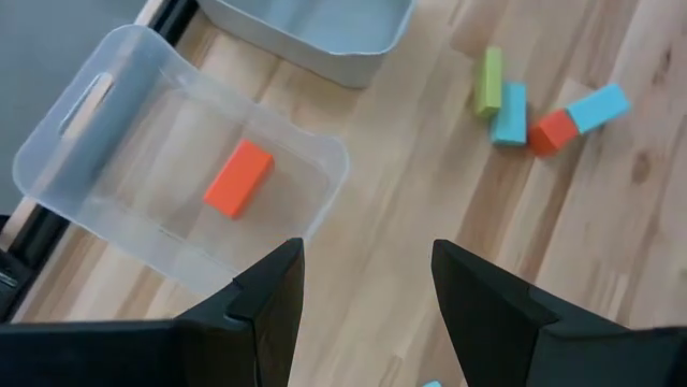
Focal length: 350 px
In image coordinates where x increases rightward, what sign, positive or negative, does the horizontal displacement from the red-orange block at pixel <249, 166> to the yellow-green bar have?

positive

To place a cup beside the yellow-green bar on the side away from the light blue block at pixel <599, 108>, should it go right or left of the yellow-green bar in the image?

left

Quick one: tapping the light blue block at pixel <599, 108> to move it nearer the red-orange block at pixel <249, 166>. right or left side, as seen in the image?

right

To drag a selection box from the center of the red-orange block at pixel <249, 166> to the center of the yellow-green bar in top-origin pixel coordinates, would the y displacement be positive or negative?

negative

